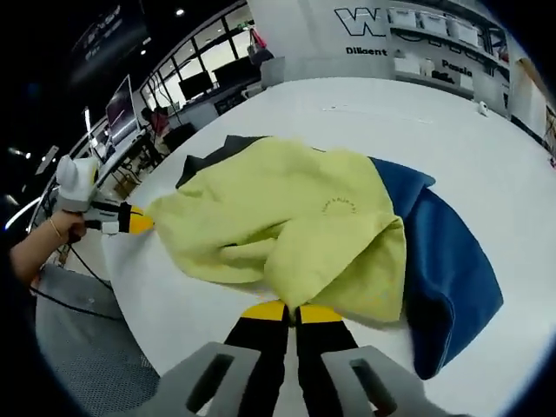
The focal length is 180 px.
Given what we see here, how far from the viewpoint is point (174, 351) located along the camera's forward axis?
122mm

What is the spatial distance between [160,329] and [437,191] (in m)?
0.366

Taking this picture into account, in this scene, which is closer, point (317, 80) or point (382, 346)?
point (382, 346)

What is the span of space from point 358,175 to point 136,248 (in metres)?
0.366

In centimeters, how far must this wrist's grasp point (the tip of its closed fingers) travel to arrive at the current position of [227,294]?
7.8

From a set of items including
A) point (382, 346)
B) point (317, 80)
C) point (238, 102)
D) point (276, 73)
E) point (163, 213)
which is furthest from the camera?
point (238, 102)

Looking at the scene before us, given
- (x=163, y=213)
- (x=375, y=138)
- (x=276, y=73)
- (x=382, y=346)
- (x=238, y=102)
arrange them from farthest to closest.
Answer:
(x=238, y=102)
(x=276, y=73)
(x=375, y=138)
(x=163, y=213)
(x=382, y=346)

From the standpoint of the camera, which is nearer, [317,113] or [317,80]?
[317,113]

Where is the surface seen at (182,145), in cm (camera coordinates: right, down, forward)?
(-36.6, -24.9, 52.5)

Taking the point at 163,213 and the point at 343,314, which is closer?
the point at 343,314

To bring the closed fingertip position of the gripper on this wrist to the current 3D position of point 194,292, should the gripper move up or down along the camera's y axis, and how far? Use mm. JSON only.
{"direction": "down", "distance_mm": 24}

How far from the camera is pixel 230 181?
0.249m

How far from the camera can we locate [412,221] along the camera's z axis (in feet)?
0.456

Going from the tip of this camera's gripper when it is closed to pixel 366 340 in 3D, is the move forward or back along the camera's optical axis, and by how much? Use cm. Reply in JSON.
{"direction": "back", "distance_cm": 2.2}

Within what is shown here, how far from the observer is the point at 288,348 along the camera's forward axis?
0.115 meters

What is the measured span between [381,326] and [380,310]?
0.73 inches

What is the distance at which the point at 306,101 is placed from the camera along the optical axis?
48.7cm

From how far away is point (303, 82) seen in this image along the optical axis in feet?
2.492

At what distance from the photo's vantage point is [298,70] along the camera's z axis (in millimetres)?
863

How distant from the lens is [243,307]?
14.6cm

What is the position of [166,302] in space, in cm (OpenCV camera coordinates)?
(-14.2, 9.9, 16.2)

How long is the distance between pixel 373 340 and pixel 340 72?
1173mm

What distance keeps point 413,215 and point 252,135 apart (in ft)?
1.198

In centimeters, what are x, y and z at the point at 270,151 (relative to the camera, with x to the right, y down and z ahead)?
(-2.7, -10.1, 26.7)

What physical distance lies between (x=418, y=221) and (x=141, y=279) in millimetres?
348

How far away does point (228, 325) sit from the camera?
5.38 inches

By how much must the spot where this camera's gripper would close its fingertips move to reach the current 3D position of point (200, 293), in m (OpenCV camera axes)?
(-0.103, 0.023, 0.036)
